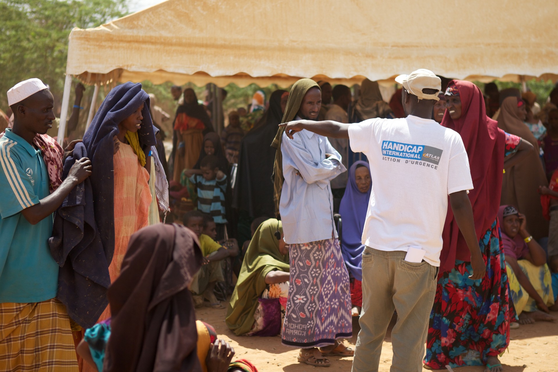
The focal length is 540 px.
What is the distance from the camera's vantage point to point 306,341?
4340 millimetres

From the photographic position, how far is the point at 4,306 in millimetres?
2973

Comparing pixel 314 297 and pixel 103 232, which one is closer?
pixel 103 232

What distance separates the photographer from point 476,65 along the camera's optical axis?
6359mm

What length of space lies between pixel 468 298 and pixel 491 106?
547 cm

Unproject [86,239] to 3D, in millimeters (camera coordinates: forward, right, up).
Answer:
(3133, -1124, -313)

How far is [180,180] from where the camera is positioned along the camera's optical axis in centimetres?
874

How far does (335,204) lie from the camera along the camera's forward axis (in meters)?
6.80

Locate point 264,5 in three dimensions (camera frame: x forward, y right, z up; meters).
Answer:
(6.43, -0.17, 2.16)

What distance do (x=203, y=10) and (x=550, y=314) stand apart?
16.8 feet

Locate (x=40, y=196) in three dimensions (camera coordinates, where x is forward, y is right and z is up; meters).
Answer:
(3.08, -1.37, -0.06)

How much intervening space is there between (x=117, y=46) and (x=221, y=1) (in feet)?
4.48

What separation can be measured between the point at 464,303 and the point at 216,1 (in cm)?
431

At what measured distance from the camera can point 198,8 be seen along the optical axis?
20.3 feet

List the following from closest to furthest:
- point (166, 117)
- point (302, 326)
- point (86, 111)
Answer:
point (302, 326) < point (166, 117) < point (86, 111)

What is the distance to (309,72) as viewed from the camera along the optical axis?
6.14m

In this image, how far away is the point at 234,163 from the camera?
27.5 ft

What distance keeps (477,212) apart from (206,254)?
3.46 meters

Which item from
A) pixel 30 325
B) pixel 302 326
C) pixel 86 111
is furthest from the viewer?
pixel 86 111

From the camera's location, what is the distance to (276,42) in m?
6.20

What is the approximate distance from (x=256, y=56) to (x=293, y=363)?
3381 millimetres

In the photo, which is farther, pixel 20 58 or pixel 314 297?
pixel 20 58

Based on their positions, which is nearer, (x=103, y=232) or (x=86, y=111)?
(x=103, y=232)
